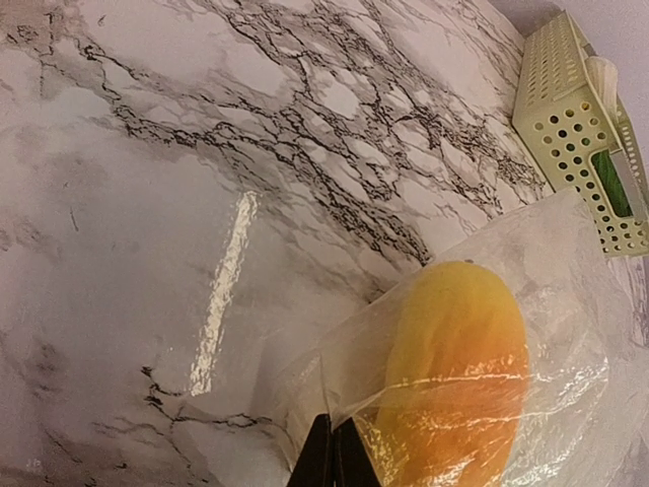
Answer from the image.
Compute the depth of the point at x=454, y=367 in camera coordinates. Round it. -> 11 cm
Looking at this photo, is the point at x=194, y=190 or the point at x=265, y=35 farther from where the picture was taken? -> the point at x=265, y=35
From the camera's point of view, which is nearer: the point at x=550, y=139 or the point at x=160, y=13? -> the point at x=160, y=13
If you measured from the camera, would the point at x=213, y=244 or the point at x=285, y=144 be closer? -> the point at x=213, y=244
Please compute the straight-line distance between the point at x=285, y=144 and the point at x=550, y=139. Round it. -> 23 cm
